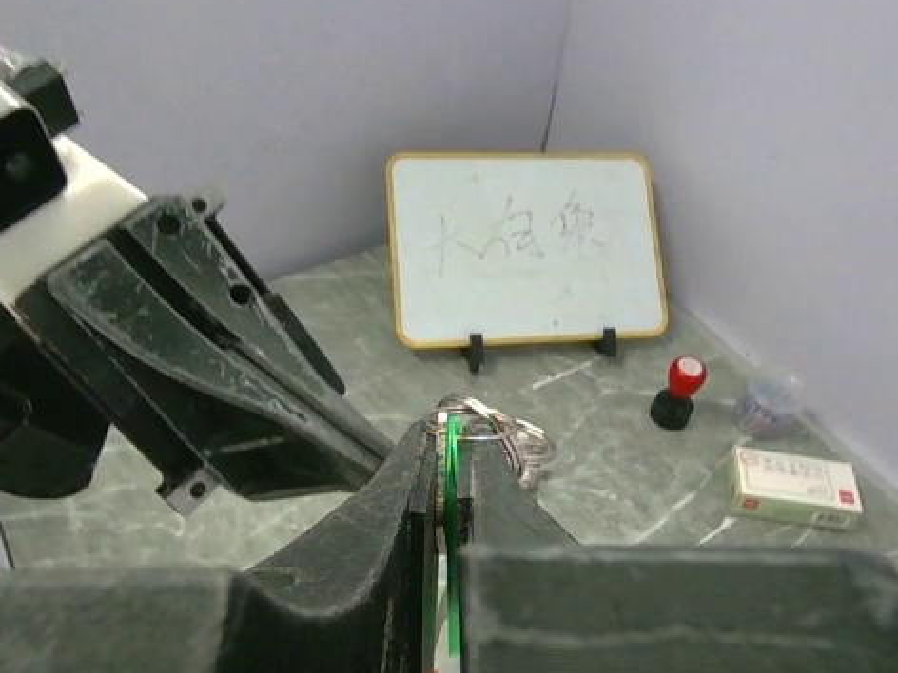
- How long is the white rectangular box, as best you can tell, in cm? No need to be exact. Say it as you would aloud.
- twelve centimetres
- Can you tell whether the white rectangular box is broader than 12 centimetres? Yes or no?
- no
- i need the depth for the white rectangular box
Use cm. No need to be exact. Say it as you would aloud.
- sixty-eight centimetres
